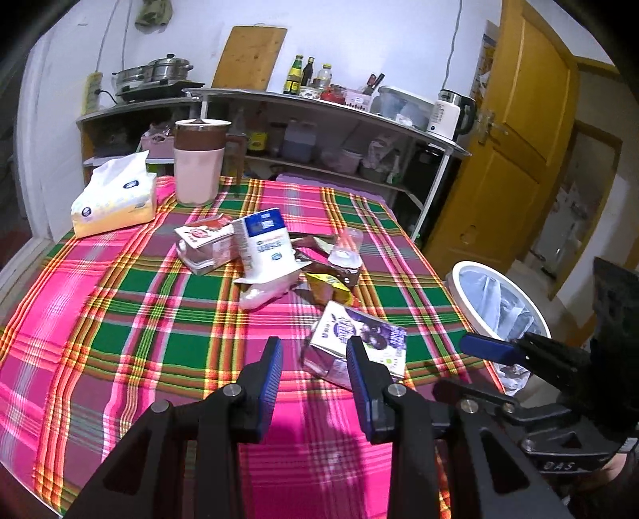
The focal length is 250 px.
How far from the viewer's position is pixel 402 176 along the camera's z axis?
4.144ft

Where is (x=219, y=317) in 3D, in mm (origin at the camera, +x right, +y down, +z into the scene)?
(-87, 35, 206)

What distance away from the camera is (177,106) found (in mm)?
707

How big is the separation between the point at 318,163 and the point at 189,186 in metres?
0.963

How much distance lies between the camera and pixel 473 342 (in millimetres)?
162

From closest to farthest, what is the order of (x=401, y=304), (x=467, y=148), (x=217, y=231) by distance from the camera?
(x=217, y=231)
(x=401, y=304)
(x=467, y=148)

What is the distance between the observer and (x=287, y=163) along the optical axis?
1125 millimetres

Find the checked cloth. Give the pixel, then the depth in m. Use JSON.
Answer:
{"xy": [140, 319], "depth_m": 0.177}

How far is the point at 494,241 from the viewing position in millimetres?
1193

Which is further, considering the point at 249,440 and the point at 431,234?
the point at 431,234

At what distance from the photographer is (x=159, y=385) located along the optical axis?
14.1 centimetres

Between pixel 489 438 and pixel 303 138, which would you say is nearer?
pixel 489 438

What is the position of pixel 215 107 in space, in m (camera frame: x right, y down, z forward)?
(-0.451, -0.763, 0.829)

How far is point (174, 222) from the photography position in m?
0.304

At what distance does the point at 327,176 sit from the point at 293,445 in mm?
1244

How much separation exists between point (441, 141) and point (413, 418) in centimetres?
105.1

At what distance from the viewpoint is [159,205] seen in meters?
0.329

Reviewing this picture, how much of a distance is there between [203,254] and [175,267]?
0.046m
